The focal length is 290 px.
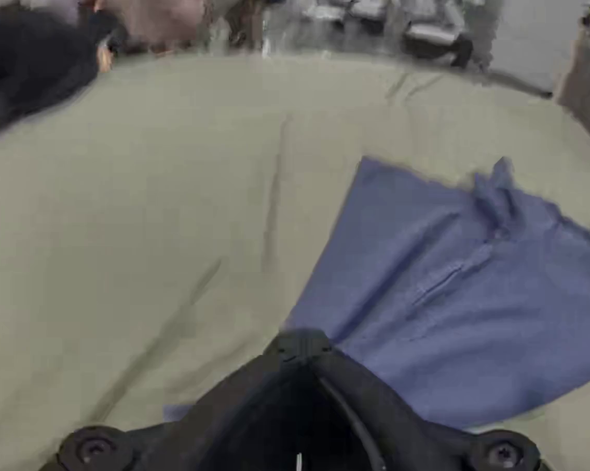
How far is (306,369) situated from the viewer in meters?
0.090

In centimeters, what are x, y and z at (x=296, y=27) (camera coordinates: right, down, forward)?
(1.0, -246.1, 292.8)

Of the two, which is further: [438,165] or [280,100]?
[280,100]

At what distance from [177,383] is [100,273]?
15.5 centimetres

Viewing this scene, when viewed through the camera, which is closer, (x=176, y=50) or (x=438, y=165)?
(x=438, y=165)

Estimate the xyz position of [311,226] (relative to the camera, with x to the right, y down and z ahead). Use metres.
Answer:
(0.020, -0.010, 0.351)

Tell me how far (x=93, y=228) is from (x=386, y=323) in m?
0.363

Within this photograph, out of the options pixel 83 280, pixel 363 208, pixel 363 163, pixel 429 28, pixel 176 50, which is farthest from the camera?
pixel 429 28

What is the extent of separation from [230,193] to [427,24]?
10.911 feet

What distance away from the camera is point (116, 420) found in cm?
19.1

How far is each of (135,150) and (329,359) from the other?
1.586 feet

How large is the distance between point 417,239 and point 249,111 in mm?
392

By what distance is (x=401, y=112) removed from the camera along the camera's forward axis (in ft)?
1.860

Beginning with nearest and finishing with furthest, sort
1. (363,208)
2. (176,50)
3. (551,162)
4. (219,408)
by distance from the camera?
(219,408) < (363,208) < (551,162) < (176,50)

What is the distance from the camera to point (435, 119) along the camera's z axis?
22.14 inches

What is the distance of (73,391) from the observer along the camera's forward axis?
19.8 centimetres

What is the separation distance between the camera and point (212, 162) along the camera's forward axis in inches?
16.57

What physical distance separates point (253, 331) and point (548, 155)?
2.502 feet

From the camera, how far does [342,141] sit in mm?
475

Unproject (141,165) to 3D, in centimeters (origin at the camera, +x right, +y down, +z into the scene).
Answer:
(-23.9, -10.6, 41.3)

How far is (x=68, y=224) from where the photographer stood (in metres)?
0.328

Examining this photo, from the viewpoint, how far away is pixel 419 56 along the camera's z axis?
7.546ft

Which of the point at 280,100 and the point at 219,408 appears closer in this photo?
the point at 219,408
